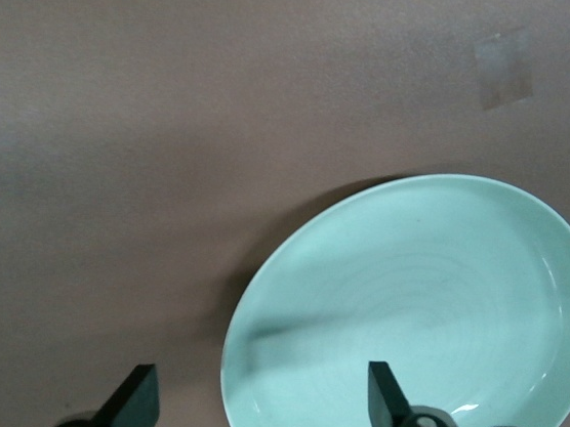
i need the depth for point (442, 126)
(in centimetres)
Roughly 17 cm from the viewpoint.
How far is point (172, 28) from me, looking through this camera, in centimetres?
It's 15 cm away.
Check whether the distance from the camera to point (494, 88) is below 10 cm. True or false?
False.
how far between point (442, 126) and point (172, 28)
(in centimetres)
Roughly 12 cm in a straight line.
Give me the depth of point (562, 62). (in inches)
Depth: 7 in.
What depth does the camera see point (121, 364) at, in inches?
It's roughly 7 in from the lens.
